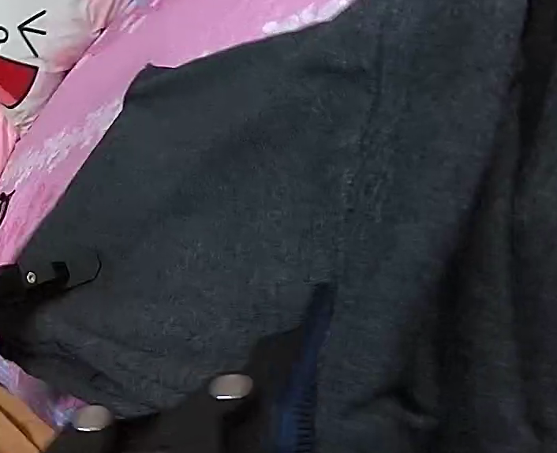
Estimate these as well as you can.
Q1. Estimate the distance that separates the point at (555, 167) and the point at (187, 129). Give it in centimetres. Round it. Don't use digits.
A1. twenty centimetres

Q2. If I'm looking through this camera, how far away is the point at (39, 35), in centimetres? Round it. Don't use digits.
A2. seventy-six centimetres

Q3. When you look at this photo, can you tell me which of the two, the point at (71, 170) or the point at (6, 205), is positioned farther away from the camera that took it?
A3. the point at (6, 205)

